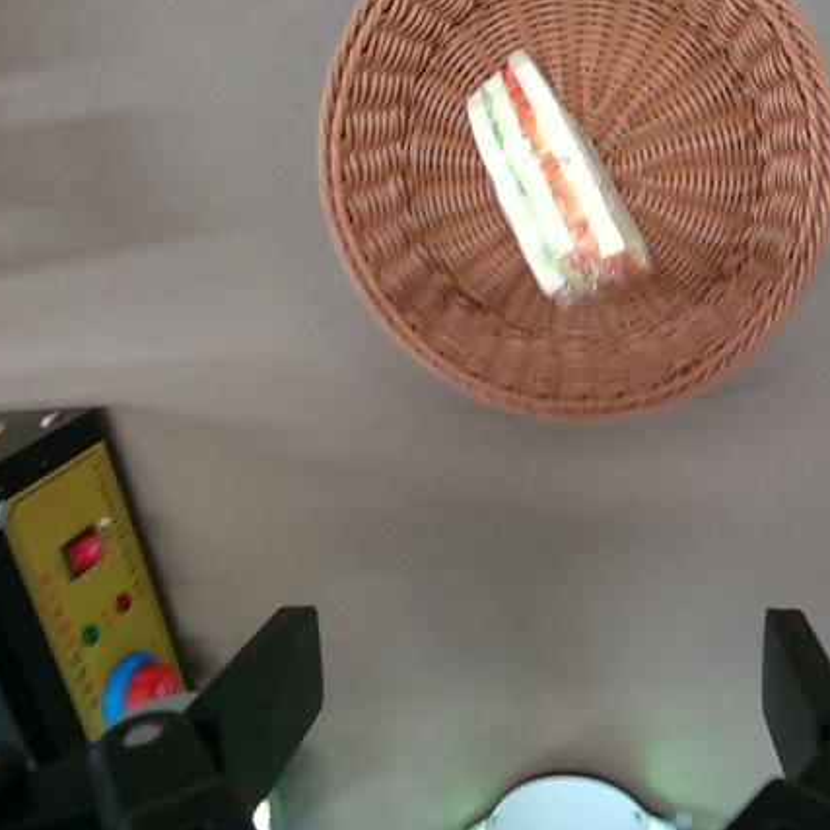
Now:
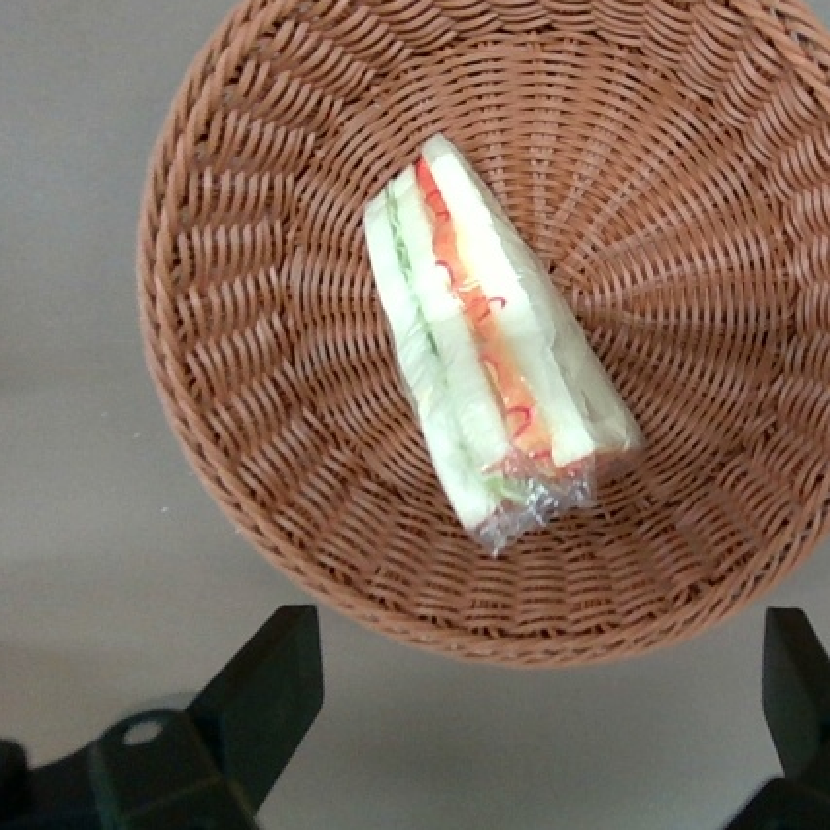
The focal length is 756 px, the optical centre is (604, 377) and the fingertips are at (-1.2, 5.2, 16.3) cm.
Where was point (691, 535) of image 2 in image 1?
[685, 336]
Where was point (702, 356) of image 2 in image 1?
[696, 210]
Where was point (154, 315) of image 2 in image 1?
[328, 172]
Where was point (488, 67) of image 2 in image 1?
[552, 0]
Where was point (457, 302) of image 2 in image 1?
[537, 160]
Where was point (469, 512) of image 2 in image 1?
[549, 284]
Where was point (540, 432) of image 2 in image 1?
[592, 238]
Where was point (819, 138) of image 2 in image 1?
[776, 56]
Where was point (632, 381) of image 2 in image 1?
[648, 226]
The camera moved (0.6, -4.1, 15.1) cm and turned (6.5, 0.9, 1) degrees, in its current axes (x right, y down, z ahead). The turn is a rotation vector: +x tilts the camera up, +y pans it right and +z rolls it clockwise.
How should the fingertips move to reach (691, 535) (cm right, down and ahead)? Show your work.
Match in image 1: (685, 336)
Lens distortion: small
Without the rotation = (685, 336) rotated by (-6.5, -0.9, -1) degrees = (673, 421)
Shift in y = 421 − 535 = -114 px
Pixels from centre = 421 − 377 = 44 px
Depth = (focal length × move down − pixels from centre × move ahead) / shift = (756 × (-4.1) − 44 × 15.1) / (-114) = (-3099.6 − 664.4) / (-114) = -3764 / (-114) = 33.0 cm
Right of the camera = (x − centre x) × depth / focal length = (691 − 604) × 33.0 / 756 = 3.8 cm
Down from the camera = (y − centre y) × depth / focal length = (535 − 377) × 33.0 / 756 = 6.9 cm
Offset = (right, down, depth) − fingertips = (3.8, 6.9, 33.0) − (-1.2, 5.2, 16.3) = (5.0, 1.7, 16.7) cm
Between the fingers? no
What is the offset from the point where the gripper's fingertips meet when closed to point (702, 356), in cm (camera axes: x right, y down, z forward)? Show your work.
Match in image 1: (696, 210)
Lens distortion: small
Without the rotation = (696, 210) rotated by (-6.5, -0.9, -1) degrees = (680, 297)
Shift in y = 297 − 356 = -59 px
Pixels from centre = 297 − 377 = -80 px
Depth = (focal length × move down − pixels from centre × move ahead) / shift = (756 × (-4.1) − (-80) × 15.1) / (-59) = (-3099.6 − (-1208)) / (-59) = -1891.6 / (-59) = 32.1 cm
Right of the camera = (x − centre x) × depth / focal length = (702 − 604) × 32.1 / 756 = 4.2 cm
Down from the camera = (y − centre y) × depth / focal length = (356 − 377) × 32.1 / 756 = -0.9 cm
Offset = (right, down, depth) − fingertips = (4.2, -0.9, 32.1) − (-1.2, 5.2, 16.3) = (5.4, -6.1, 15.8) cm
Between the fingers? no
